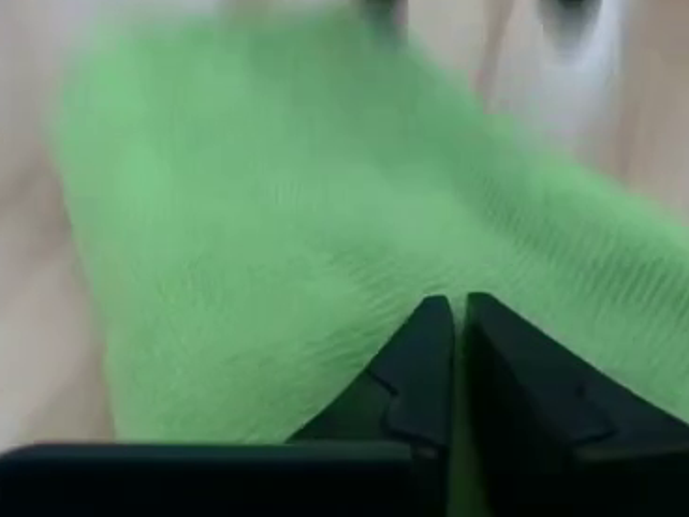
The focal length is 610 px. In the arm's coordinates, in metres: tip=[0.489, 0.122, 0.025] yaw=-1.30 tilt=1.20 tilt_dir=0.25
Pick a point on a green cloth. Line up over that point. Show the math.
Green cloth: at (304, 190)
Spot straight below the gripper: (438, 403)
Error right in the picture ≈ -0.032 m
Error up in the picture ≈ 0.048 m
Picture right, in the arm's axes = (cos(yaw), sin(yaw)) = (cos(-1.30), sin(-1.30)) = (0.267, -0.964)
Picture up, in the arm's axes = (-sin(yaw), cos(yaw)) = (0.964, 0.267)
Move = error right × picture right + error up × picture up = -0.032 × (0.267, -0.964) + 0.048 × (0.964, 0.267) = (0.038, 0.044) m
New position = tip + move = (0.489, 0.122) + (0.038, 0.044) = (0.527, 0.166) m
Length of the move = √(0.038² + 0.044²) = 0.058 m
Lined up already (within 0.02 m)? 0.058 ≥ 0.02, so no
